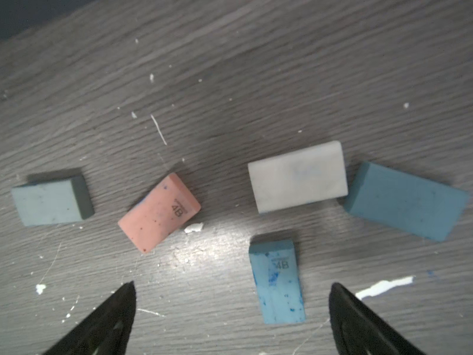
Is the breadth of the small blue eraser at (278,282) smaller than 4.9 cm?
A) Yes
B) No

A

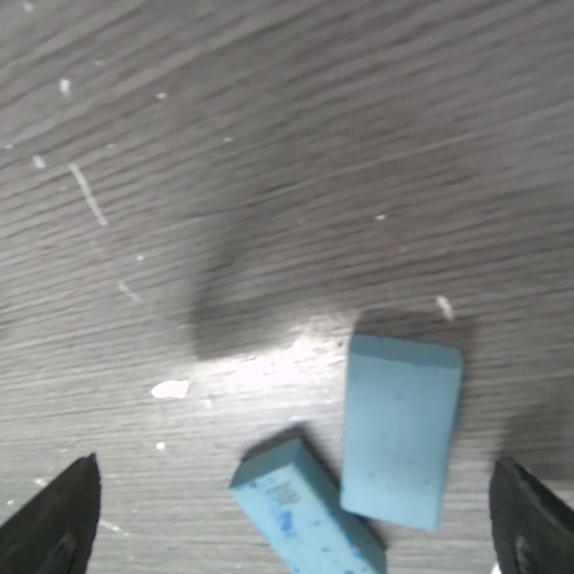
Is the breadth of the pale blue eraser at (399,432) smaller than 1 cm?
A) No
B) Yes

A

